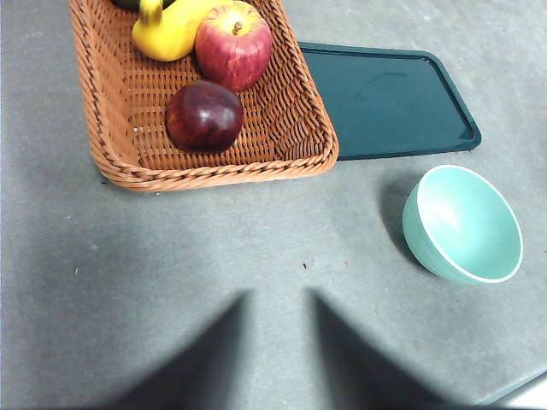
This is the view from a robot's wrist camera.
Operator: Verify: TCP axis passes within 5cm of the red apple at (234, 40).
A: Yes
B: No
Robot: B
Operator: Verify: TCP axis passes within 2cm of the wicker basket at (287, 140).
A: No
B: Yes
Robot: B
Operator: Does the yellow banana lie closer than 14cm to the tips of the claw?
A: No
B: Yes
Robot: A
Operator: The wicker basket: how far in front of the fingers, along the direction the hand points?
A: 26.6cm
B: 233.3cm
C: 54.8cm
D: 113.1cm
Robot: A
Operator: how far away is the red apple at (234, 40) from the camera in this shot
A: 59.7cm
B: 106.4cm
C: 33.5cm
Robot: C
